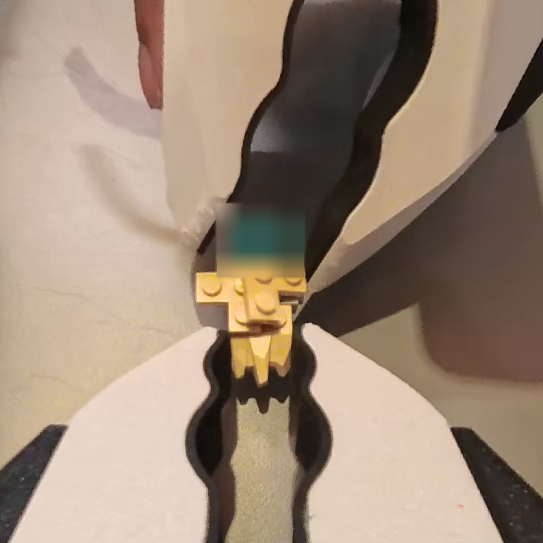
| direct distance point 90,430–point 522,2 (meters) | 0.117 |
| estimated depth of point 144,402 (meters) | 0.096 |
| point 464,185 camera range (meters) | 0.201 |
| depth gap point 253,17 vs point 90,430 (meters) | 0.027 |
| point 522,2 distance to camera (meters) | 0.123 |
